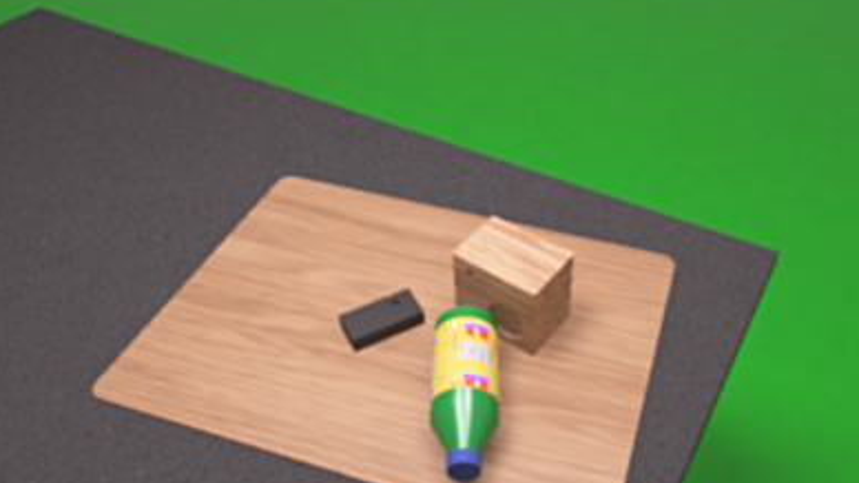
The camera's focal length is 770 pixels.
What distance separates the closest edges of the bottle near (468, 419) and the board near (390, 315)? 0.037 m.
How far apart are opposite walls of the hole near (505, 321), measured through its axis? 0.045 m.
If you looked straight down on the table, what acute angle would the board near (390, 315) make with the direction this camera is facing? 68 deg.
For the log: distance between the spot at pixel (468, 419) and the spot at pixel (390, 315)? 0.176 m.
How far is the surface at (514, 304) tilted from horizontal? 84 deg.
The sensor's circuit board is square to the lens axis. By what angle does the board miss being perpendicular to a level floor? 42 deg.
